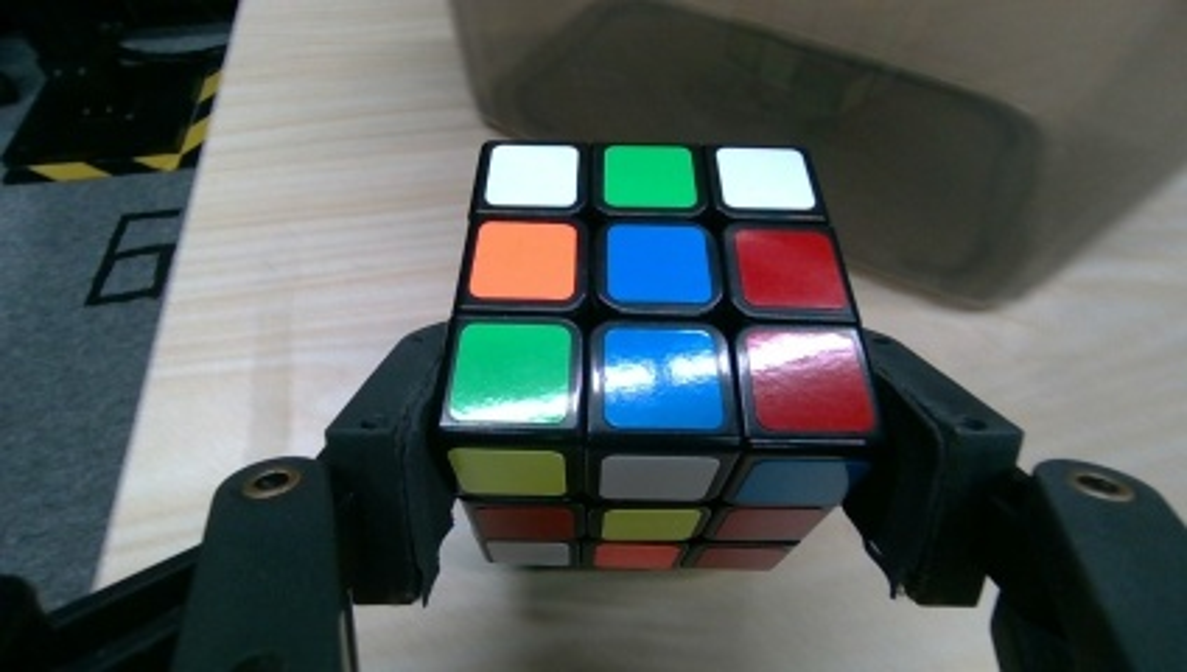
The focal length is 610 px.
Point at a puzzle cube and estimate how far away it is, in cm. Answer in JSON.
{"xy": [656, 429], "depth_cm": 7.0}
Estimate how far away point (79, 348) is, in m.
0.88
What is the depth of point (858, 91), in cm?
13.9
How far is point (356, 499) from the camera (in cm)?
6.8
